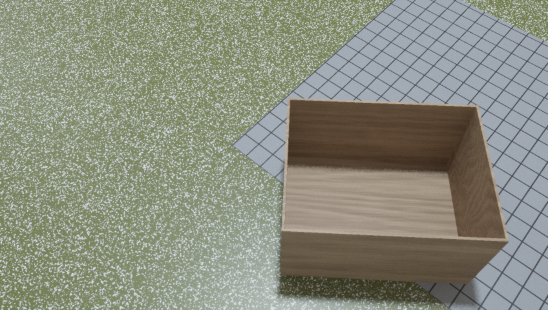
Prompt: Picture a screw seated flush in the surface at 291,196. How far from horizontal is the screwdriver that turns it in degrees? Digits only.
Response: 90

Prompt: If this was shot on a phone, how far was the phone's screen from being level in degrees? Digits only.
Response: 34

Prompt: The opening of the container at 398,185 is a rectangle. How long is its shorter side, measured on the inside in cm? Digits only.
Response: 11

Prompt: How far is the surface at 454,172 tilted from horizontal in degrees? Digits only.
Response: 90

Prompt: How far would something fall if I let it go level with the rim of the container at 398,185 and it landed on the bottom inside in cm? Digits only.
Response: 8

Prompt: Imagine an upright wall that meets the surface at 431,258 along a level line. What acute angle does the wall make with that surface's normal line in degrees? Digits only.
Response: 90

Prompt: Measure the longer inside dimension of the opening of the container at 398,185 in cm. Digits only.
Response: 15

